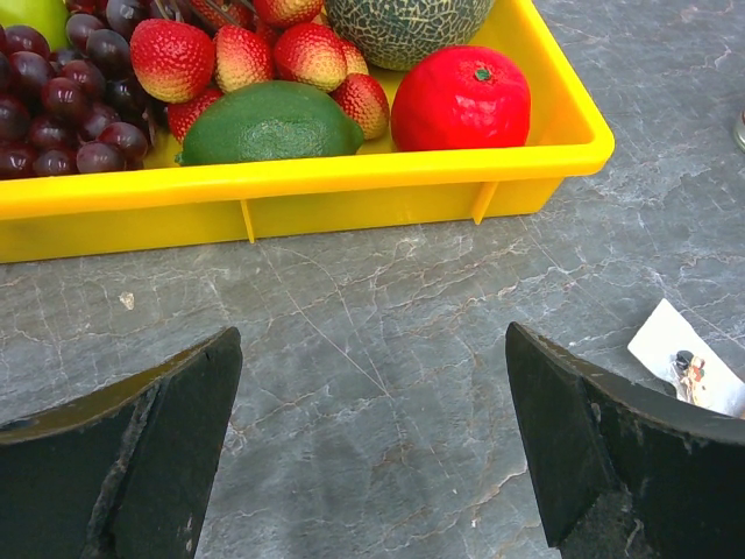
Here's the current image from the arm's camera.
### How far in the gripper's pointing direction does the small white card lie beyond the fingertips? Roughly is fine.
44 mm.

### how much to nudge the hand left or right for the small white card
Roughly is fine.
Right: 151 mm.

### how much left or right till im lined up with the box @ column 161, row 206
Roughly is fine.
Left: 96 mm.

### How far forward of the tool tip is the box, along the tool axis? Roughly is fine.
78 mm.

